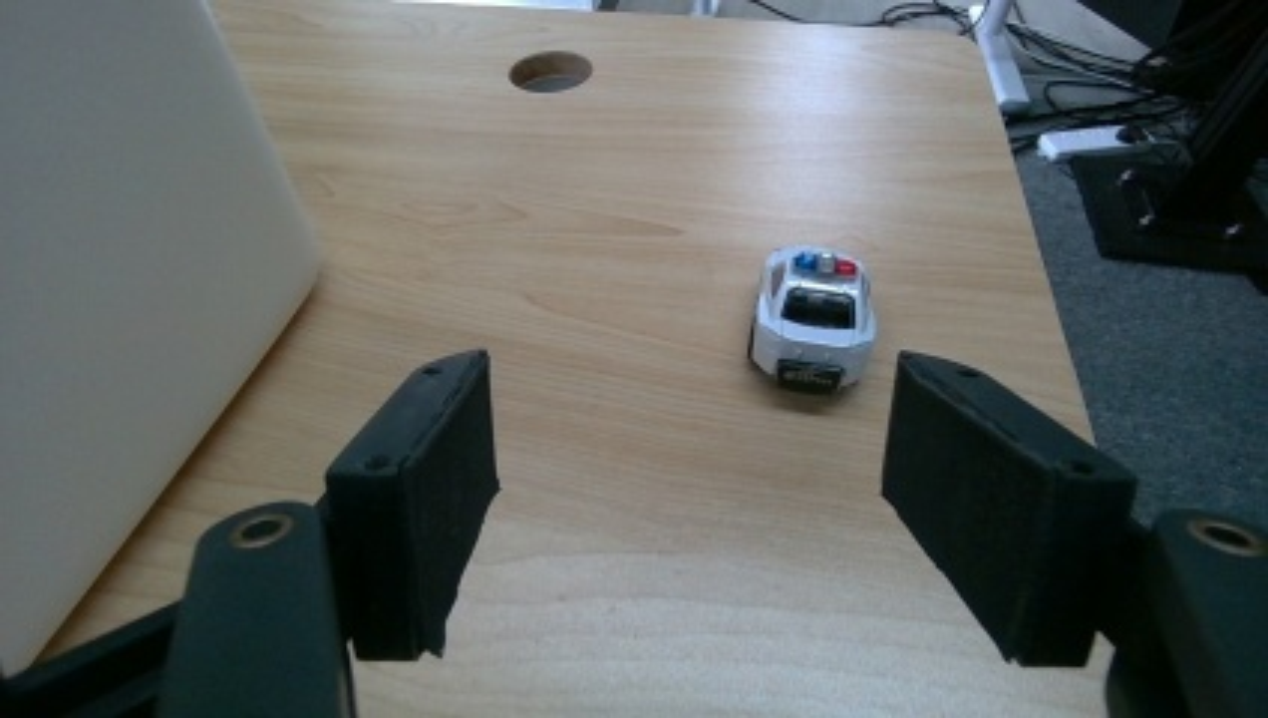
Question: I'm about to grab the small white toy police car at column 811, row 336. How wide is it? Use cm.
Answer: ~4 cm.

